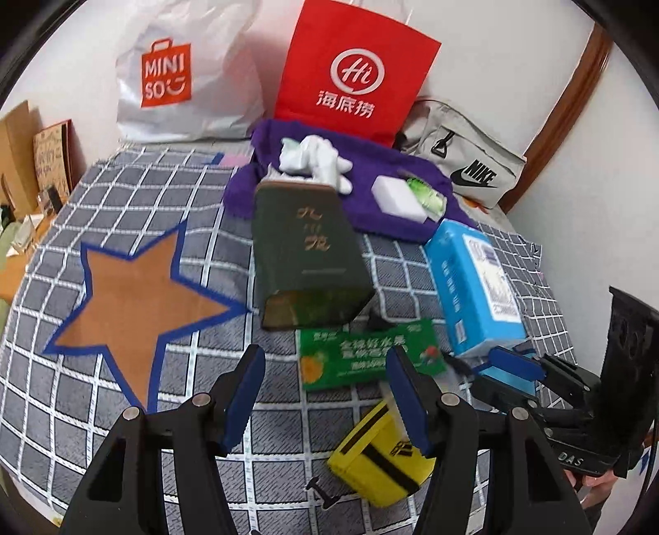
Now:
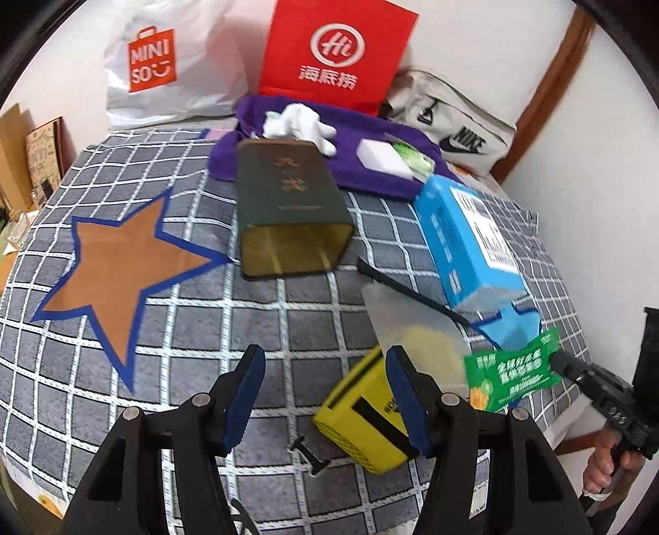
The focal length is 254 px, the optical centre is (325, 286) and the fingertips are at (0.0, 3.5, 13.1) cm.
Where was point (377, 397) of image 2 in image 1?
[384, 443]
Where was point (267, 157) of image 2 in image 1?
[288, 205]
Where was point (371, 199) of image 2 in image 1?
[385, 242]
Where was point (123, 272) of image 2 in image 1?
[139, 313]
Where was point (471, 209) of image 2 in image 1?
[481, 257]
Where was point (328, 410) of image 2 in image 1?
[340, 454]
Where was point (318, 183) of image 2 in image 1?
[340, 243]
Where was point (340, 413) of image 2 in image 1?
[351, 457]
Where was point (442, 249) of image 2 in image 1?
[450, 297]
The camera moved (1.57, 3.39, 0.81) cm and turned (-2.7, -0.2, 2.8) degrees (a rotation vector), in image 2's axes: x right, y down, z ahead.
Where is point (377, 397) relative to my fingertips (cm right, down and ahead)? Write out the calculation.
In image 1: (384, 443)
Lens distortion: too large to triangulate
Depth ≈ 15.7 cm
Right of the camera ≈ 3.5 cm
Down from the camera ≈ 7.5 cm
Offset = (right, down, depth) − fingertips = (3.5, 7.5, 15.7) − (0.0, 3.5, 13.1) = (3.5, 4.0, 2.6) cm
Between the fingers? no
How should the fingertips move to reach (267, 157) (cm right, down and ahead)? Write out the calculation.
In image 1: (288, 205)
Lens distortion: too large to triangulate
Depth ≈ 18.7 cm
Right of the camera ≈ -4.8 cm
Down from the camera ≈ -10.7 cm
Offset = (right, down, depth) − fingertips = (-4.8, -10.7, 18.7) − (0.0, 3.5, 13.1) = (-4.8, -14.2, 5.6) cm
Between the fingers? no
